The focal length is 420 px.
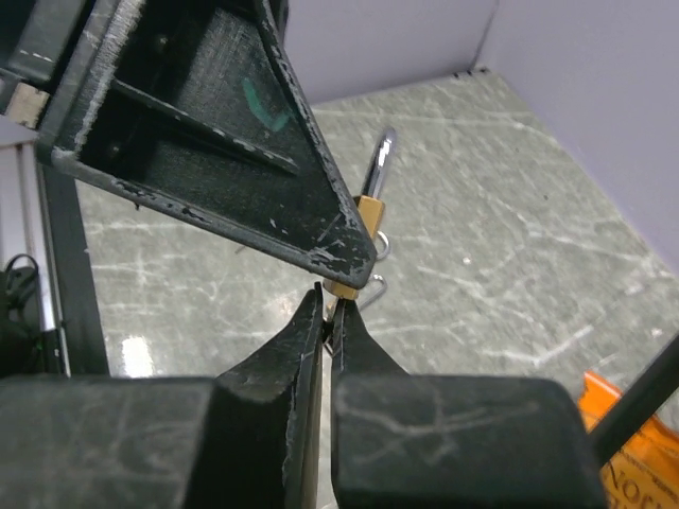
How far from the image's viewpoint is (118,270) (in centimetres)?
48.2

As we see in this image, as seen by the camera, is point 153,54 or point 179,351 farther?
point 179,351

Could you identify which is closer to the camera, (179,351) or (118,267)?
(179,351)

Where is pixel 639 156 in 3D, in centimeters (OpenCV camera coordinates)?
(40.7, -13.4, 57.5)

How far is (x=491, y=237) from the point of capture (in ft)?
1.862

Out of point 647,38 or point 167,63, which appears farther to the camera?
point 647,38

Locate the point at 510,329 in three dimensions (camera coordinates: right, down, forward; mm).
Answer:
(197, 93, 501)

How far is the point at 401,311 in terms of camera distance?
0.497 meters

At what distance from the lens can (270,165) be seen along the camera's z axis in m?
0.115

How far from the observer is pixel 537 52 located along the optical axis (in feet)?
2.198

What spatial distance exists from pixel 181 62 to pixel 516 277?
1.673ft

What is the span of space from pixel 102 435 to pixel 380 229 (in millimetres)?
527

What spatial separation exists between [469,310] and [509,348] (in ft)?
0.206

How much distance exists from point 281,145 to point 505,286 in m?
0.475

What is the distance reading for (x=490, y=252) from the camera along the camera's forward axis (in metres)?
0.554

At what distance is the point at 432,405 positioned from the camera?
32 millimetres

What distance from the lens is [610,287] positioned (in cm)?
54.8
